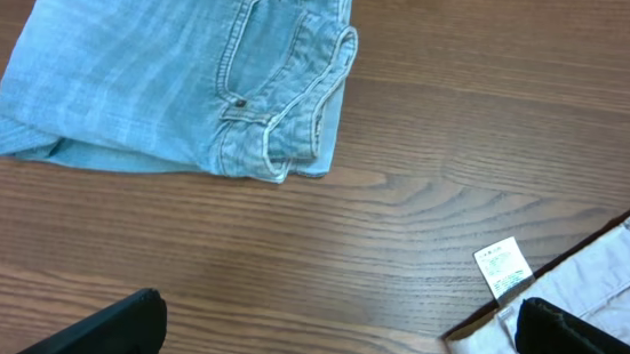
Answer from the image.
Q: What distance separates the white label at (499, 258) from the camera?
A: about 29.8 centimetres
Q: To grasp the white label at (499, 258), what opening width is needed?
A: about 3.5 centimetres
